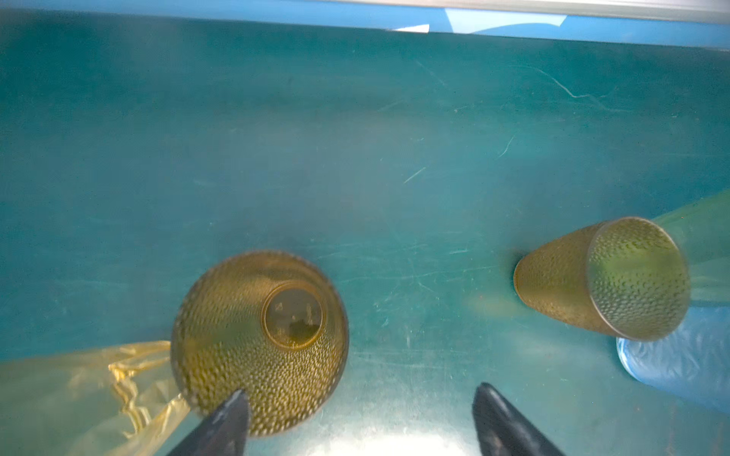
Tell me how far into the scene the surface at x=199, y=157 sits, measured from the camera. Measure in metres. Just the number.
0.209
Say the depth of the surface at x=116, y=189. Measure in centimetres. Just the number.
19.9
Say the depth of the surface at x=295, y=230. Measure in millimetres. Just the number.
211
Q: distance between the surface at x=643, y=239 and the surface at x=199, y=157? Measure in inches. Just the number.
12.9
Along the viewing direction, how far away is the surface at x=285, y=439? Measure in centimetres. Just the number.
19.3
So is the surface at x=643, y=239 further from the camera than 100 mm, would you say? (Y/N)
Y
